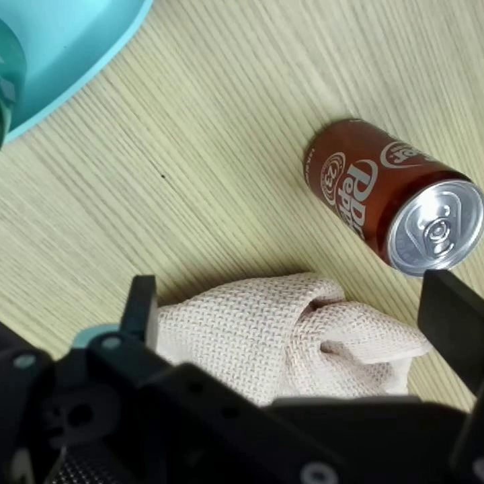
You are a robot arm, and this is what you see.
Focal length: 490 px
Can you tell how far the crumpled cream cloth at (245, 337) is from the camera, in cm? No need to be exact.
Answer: 34 cm
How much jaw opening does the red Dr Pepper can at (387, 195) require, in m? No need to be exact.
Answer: 0.06 m
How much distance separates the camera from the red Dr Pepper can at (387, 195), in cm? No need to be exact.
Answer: 24 cm
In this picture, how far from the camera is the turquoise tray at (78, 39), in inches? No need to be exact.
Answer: 10 in
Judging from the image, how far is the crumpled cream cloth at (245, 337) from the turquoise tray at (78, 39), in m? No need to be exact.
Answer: 0.21 m
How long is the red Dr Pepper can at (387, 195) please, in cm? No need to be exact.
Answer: 11 cm
